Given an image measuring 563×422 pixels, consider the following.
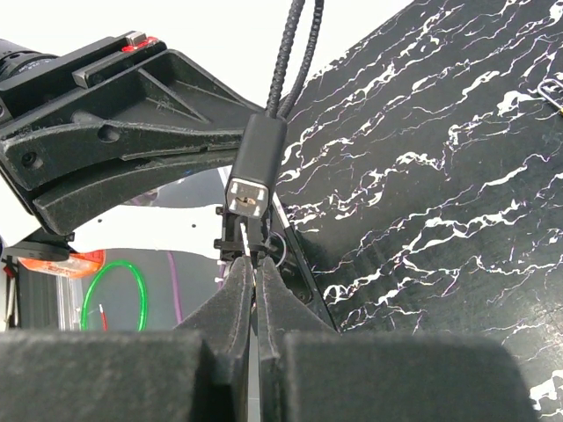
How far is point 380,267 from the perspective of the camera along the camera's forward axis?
0.537 metres

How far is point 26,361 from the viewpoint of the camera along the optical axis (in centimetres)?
3.1

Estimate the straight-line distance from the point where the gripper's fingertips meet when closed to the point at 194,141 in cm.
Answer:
6.5

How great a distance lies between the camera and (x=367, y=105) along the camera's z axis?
2.074 feet

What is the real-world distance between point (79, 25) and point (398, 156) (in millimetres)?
516

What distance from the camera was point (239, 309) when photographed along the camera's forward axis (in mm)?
91

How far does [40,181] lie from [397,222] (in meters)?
0.472

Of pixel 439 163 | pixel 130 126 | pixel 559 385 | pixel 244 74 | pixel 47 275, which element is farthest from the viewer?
pixel 47 275

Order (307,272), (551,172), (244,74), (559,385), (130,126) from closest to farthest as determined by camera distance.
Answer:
(130,126) → (559,385) → (551,172) → (307,272) → (244,74)

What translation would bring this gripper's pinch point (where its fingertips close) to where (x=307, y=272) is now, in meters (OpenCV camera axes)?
(0.049, 0.074, 0.437)

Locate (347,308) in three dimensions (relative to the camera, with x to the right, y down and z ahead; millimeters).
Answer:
(92, 137, 540)

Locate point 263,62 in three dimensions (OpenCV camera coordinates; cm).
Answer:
(-3.4, -27.0, 69.6)

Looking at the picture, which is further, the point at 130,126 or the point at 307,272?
the point at 307,272

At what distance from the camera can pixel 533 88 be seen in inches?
20.51

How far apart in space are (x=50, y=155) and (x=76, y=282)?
31.28 inches

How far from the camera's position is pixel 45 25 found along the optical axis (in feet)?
1.783

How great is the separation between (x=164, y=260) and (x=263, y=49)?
432 mm

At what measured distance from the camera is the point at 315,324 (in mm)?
85

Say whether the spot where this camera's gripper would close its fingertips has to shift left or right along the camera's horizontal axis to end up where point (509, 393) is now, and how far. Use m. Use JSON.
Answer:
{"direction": "right", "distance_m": 0.029}

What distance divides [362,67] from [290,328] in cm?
65.5

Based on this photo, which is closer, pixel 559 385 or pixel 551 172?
pixel 559 385

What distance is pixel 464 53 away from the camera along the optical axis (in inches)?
22.91

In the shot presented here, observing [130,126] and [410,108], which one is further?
[410,108]

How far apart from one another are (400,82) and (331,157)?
0.160 m

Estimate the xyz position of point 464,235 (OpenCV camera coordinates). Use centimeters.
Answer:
(23.4, 3.1, 50.2)

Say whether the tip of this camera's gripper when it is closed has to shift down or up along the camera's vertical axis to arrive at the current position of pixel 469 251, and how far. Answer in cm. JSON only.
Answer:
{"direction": "down", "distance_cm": 3.1}

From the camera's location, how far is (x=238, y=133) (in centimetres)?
17.5
